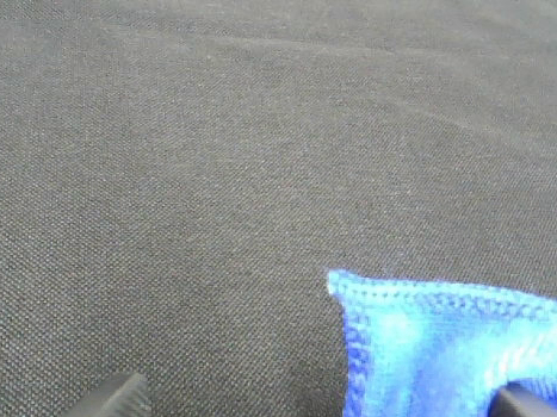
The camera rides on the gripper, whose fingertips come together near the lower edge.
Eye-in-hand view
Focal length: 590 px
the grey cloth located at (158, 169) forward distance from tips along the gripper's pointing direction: 19.2 cm
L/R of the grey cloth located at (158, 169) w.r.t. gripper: left
